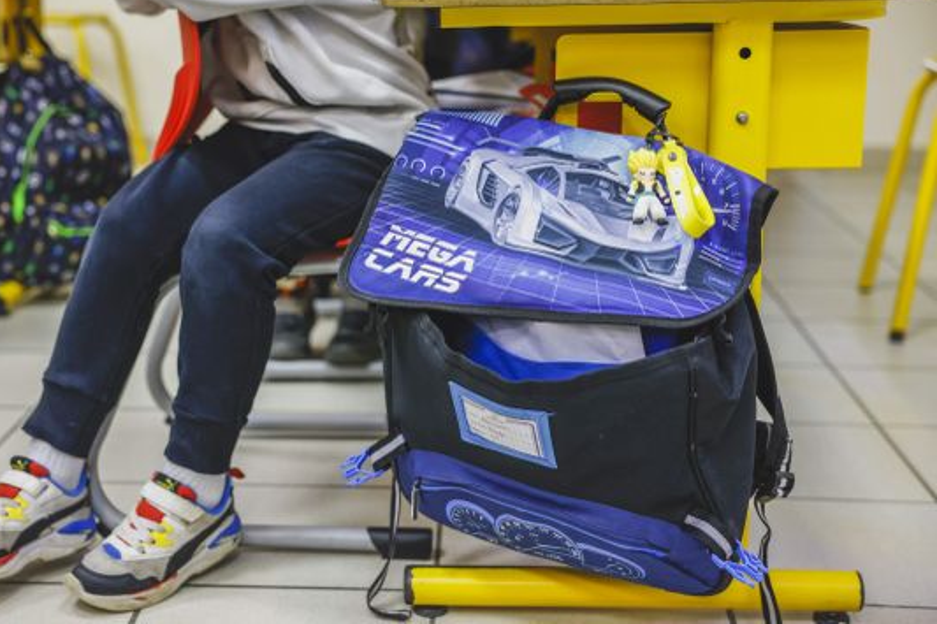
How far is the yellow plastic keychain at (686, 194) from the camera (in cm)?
236.8
